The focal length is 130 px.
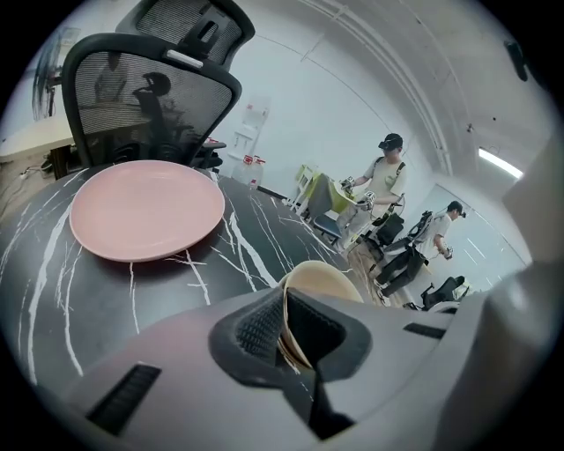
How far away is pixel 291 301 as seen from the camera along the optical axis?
0.311 ft

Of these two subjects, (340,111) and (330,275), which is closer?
(330,275)

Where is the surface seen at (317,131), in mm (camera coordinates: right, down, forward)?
(518, -1374, 1684)

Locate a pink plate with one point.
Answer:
[145,207]

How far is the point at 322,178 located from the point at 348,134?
1.302m

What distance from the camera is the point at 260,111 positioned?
1.338m

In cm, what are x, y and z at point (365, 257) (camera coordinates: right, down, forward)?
(172.0, 67.9, 246.1)

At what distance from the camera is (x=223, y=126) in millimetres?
1423

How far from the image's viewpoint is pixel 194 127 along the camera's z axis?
1.144 ft

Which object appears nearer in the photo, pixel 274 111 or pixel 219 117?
pixel 219 117

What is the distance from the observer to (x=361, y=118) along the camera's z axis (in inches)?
61.87

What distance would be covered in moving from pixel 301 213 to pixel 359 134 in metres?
1.633

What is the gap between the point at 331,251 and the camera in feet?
1.139

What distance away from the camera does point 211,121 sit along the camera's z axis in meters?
0.373

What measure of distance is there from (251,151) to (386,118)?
2.354 meters

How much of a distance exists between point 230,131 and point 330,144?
4.832 ft

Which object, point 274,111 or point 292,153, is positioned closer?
point 274,111

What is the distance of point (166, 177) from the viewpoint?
0.686 ft
